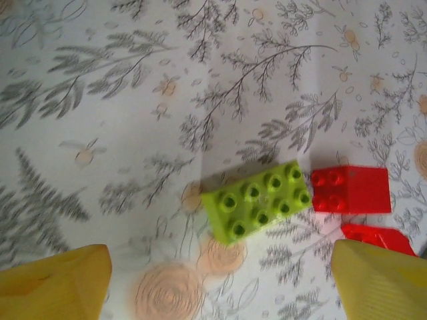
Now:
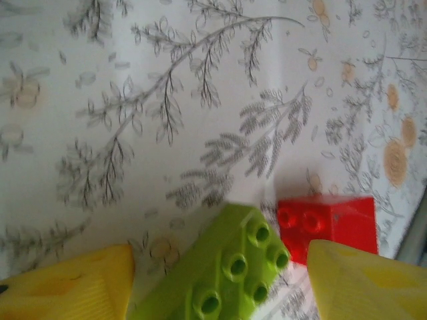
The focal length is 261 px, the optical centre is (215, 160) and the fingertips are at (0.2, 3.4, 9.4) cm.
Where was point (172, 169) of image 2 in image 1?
[240, 137]
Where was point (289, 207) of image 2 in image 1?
[320, 172]
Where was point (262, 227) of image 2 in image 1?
[296, 170]
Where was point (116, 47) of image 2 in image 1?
[212, 65]
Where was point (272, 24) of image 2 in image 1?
[311, 50]
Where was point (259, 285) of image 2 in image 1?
[284, 203]
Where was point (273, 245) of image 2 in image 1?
[300, 188]
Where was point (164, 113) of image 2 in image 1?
[237, 103]
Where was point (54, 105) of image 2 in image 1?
[181, 95]
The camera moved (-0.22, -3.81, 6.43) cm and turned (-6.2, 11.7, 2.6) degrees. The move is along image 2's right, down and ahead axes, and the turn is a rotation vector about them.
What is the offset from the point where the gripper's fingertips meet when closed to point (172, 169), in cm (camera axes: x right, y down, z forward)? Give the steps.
In image 1: (240, 137)
Lens distortion: small
Without the rotation = (240, 137) rotated by (6.2, -11.7, -2.6) degrees = (185, 108)
Parallax in y = 108 − 169 = -61 px
Pixels from centre = 108 − 160 = -52 px
Depth = (focal length × move down − pixels from centre × move ahead) ÷ parallax = (261 × (-3.81) − (-52) × 6.43) ÷ (-61) = (-994.41 − (-334.36)) ÷ (-61) = -660.05 ÷ (-61) = 10.8 cm
Right of the camera = (x − centre x) × depth ÷ focal length = (172 − 215) × 10.8 ÷ 261 = -1.8 cm
Down from the camera = (y − centre y) × depth ÷ focal length = (169 − 160) × 10.8 ÷ 261 = 0.4 cm
From the fingertips = (right, down, depth) − fingertips = (-1.8, 0.4, 10.8) − (0.2, 3.4, 9.4) = (-2.0, -3.0, 1.4) cm
Is that point where the fingertips would close? no
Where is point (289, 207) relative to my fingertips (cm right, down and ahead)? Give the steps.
In image 1: (320, 172)
Lens distortion: small
Without the rotation = (320, 172) rotated by (6.2, -11.7, -2.6) degrees = (262, 140)
Parallax in y = 140 − 207 = -67 px
Pixels from centre = 140 − 160 = -20 px
Depth = (focal length × move down − pixels from centre × move ahead) ÷ parallax = (261 × (-3.81) − (-20) × 6.43) ÷ (-67) = (-994.41 − (-128.6)) ÷ (-67) = -865.81 ÷ (-67) = 12.9 cm
Right of the camera = (x − centre x) × depth ÷ focal length = (289 − 215) × 12.9 ÷ 261 = 3.7 cm
Down from the camera = (y − centre y) × depth ÷ focal length = (207 − 160) × 12.9 ÷ 261 = 2.3 cm
From the fingertips = (right, down, depth) − fingertips = (3.7, 2.3, 12.9) − (0.2, 3.4, 9.4) = (3.5, -1.1, 3.5) cm
Is that point where the fingertips would close? no
